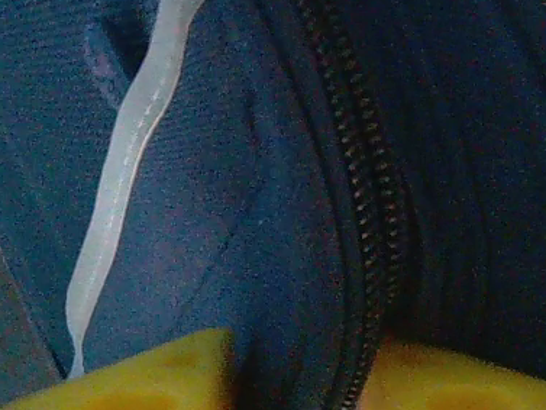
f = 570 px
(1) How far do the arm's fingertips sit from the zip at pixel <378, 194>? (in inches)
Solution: approx 1.5 in
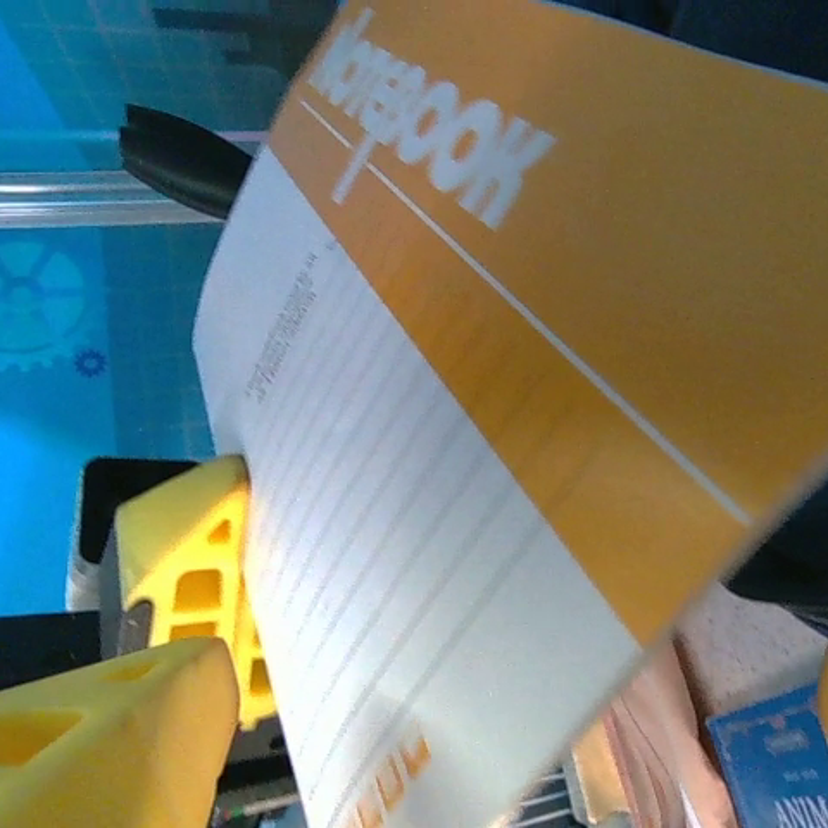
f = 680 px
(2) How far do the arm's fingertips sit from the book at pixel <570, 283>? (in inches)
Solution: approx 2.1 in
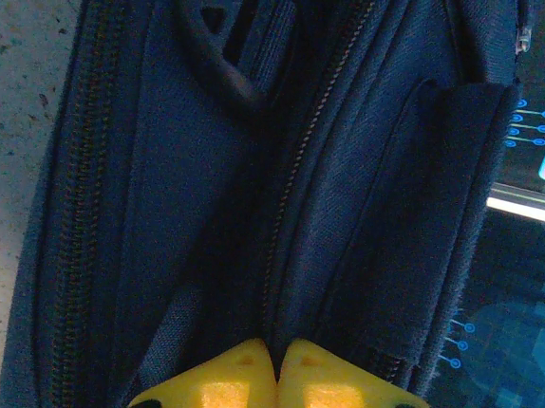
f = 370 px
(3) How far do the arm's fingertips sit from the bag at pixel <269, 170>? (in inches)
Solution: approx 2.1 in
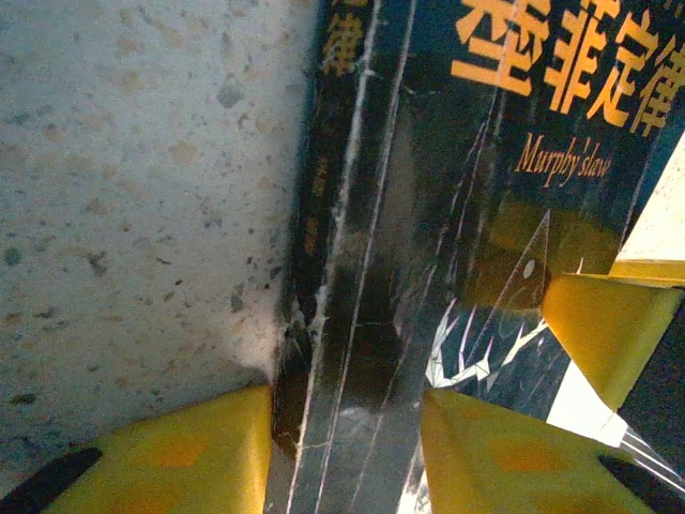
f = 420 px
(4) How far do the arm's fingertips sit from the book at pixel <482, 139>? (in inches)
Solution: approx 2.5 in
